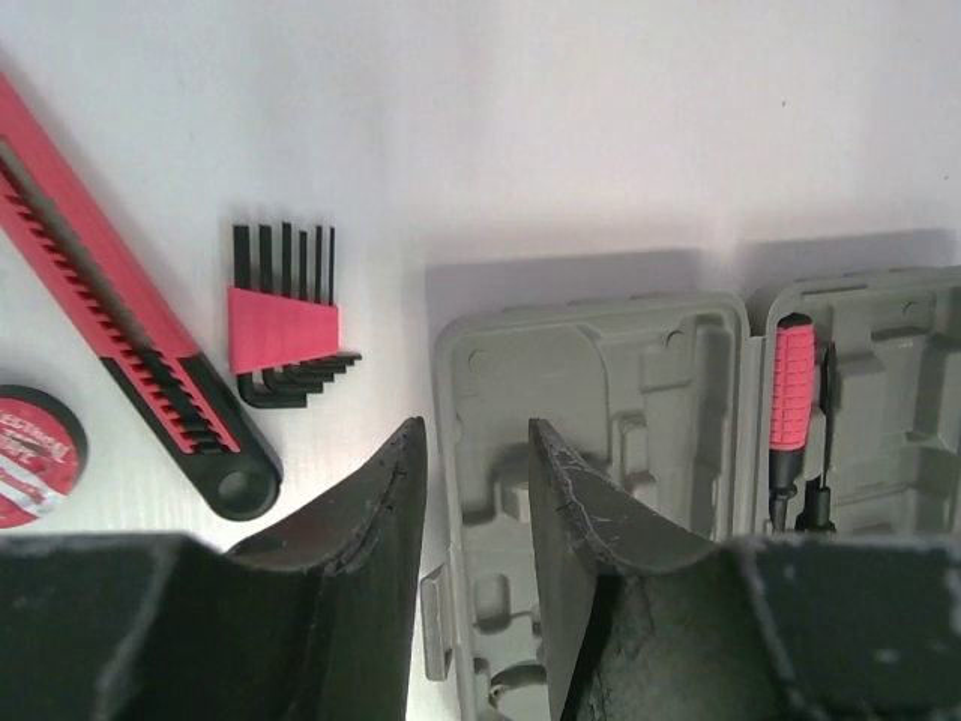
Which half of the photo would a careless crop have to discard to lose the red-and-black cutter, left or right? Left.
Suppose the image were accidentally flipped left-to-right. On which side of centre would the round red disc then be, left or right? Right.
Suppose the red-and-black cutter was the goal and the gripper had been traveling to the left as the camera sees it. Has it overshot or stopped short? Stopped short.
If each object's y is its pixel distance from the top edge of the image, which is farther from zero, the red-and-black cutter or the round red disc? The round red disc.
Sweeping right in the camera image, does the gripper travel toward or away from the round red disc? Away from.
